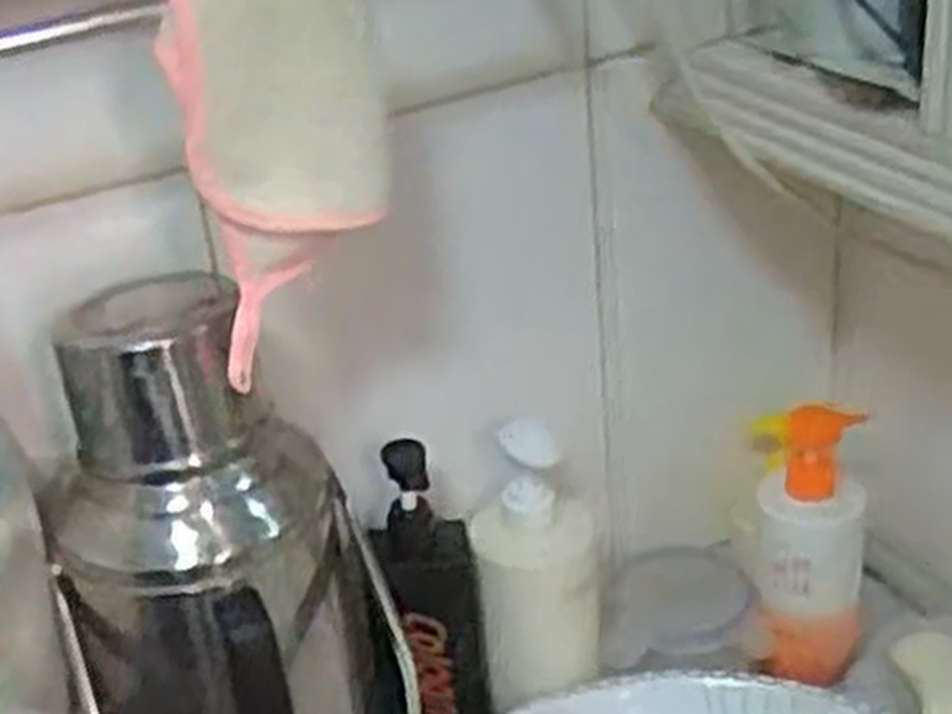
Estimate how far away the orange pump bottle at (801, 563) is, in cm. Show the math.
Endpoints: (808, 403), (808, 685)
Real size ≈ 19.4 cm
Apparent size = 685 − 403 = 282 px
Focal length ≈ 1380 px
Distance = focal length × real size / apparent size = 1380 × 19.4 / 282 = 94.9 cm
